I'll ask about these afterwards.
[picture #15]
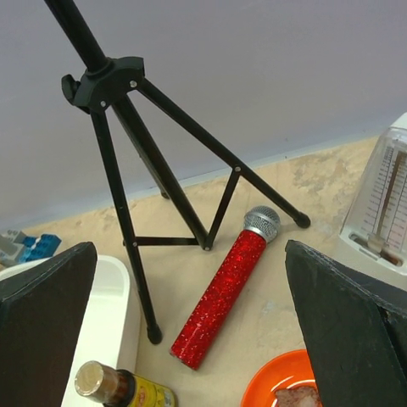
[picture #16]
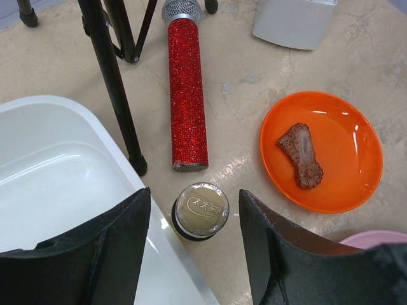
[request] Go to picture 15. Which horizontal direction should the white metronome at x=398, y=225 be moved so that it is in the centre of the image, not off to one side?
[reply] left
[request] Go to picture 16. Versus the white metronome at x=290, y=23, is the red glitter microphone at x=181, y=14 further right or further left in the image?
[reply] left
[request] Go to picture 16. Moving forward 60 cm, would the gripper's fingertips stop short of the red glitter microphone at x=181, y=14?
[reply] no
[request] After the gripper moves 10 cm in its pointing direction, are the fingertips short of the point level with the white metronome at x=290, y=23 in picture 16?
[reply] yes
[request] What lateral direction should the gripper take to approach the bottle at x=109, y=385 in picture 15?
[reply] left
